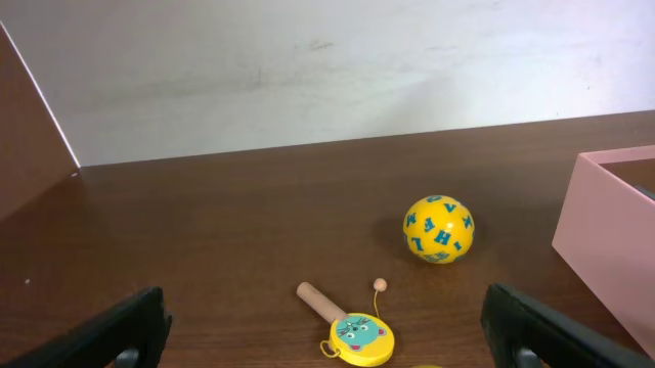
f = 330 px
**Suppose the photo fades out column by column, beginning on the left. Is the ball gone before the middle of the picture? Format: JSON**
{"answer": "no"}

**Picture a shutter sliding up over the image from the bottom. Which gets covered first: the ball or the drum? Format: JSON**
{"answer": "the drum"}

